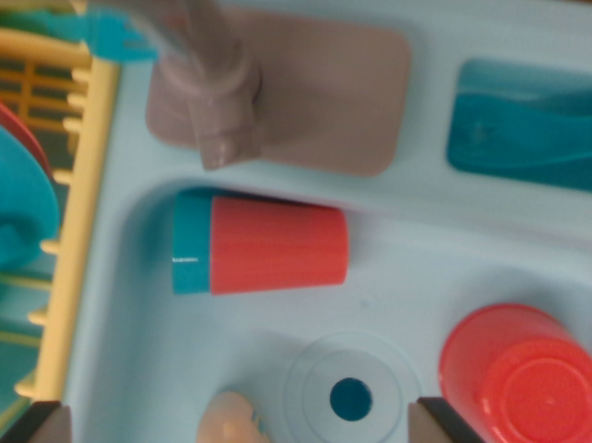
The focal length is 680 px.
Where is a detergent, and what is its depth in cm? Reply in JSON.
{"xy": [259, 243], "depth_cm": 26.3}
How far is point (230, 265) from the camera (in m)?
0.262
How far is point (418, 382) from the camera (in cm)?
29.2
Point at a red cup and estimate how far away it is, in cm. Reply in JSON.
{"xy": [517, 376], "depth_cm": 24.7}
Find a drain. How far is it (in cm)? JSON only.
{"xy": [350, 396], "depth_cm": 29.5}
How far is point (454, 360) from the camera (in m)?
0.276
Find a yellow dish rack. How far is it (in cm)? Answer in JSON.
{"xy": [87, 199], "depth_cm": 23.4}
